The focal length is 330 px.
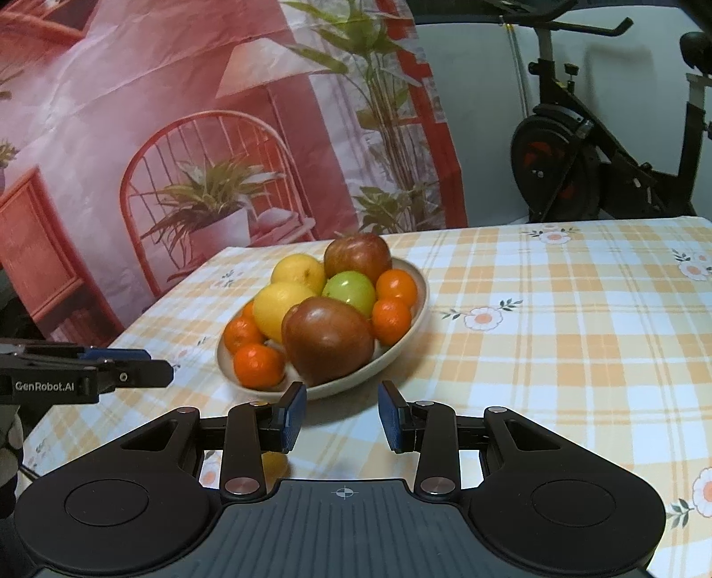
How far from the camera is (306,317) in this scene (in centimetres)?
21.3

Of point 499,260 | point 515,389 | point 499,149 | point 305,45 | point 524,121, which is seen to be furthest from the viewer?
point 499,149

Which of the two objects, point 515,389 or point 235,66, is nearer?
point 515,389

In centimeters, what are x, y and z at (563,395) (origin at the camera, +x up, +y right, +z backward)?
(-5.2, 13.5, -16.4)

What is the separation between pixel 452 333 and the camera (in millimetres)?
248

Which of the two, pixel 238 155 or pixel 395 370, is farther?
pixel 238 155

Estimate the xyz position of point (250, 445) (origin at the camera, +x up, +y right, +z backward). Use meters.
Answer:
(-0.032, -0.022, -0.073)

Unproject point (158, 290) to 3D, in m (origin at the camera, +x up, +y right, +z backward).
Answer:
(0.049, -0.425, -0.691)

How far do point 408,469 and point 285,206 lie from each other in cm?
70.1

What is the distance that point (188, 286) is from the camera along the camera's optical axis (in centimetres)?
56.0

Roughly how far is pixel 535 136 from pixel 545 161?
10.6cm

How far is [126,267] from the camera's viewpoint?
63.2 centimetres

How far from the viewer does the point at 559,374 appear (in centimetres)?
17.7

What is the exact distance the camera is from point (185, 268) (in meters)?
0.70

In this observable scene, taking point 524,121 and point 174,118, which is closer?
point 174,118

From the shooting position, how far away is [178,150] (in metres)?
0.59

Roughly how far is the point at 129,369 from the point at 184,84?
672mm

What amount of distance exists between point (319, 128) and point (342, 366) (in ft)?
2.30

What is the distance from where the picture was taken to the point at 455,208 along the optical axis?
971 mm

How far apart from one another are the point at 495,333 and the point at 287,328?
151 millimetres

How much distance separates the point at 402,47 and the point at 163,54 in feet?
2.06

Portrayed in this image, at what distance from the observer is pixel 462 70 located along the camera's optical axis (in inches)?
41.57

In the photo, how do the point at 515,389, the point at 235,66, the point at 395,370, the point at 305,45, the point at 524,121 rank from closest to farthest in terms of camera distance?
the point at 515,389
the point at 395,370
the point at 235,66
the point at 305,45
the point at 524,121
